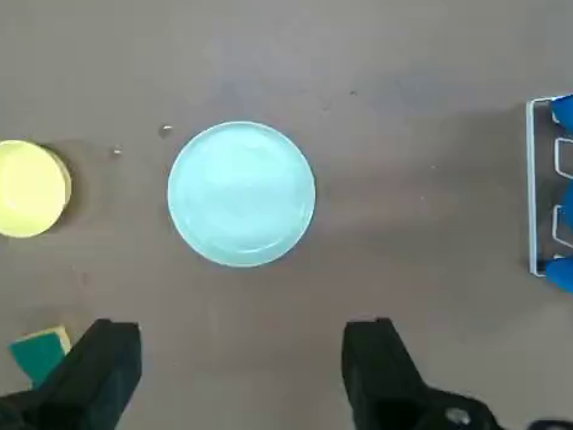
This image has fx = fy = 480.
<question>Compared with panning left, does panning the camera right carry less or more chance of the yellow dish at pixel column 19, row 181 blocking the middle of the view?</question>
<answer>less</answer>
<question>If this photo were mirrored side-to-side, on which side of centre would the sponge be: right or left?</question>
<answer>right</answer>
<question>Suppose two copies of the sponge slid sideways at the same speed in opposite directions. Which way, left or right, is the one that exits the photo last going?</question>
<answer>right</answer>
<question>One statement says the yellow dish at pixel column 19, row 181 is right of the image centre; another says it is left. Which should be accepted, the first or the second?</question>
<answer>the second</answer>
